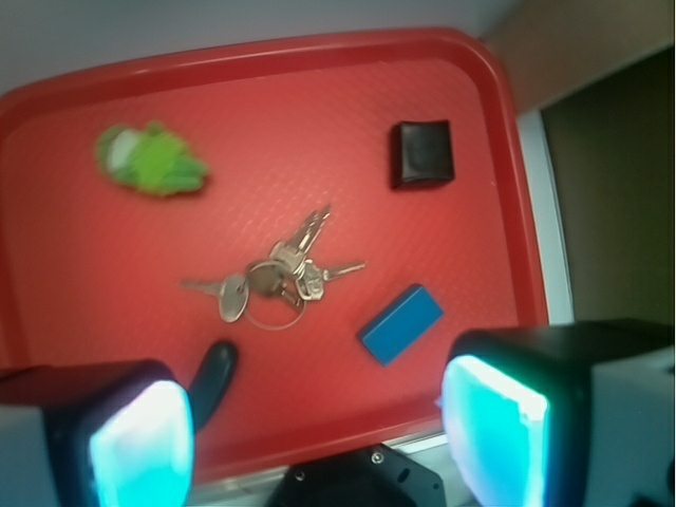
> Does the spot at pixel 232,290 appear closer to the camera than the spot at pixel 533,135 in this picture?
Yes
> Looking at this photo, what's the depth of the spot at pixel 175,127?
Roughly 0.257m
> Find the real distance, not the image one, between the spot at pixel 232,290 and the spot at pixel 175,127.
Roughly 0.131m
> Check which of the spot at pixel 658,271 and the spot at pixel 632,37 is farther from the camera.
The spot at pixel 658,271
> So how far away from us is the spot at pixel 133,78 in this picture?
Roughly 0.246m
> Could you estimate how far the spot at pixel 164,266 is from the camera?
Roughly 0.253m
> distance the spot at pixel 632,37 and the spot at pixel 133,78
Roughly 0.320m
